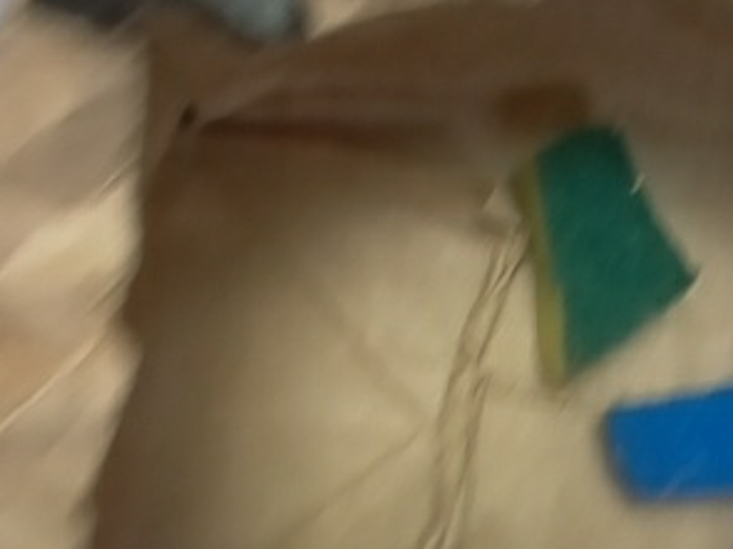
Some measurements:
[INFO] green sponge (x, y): [605, 242]
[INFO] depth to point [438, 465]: 21.6 centimeters.
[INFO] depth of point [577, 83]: 22.1 centimeters.
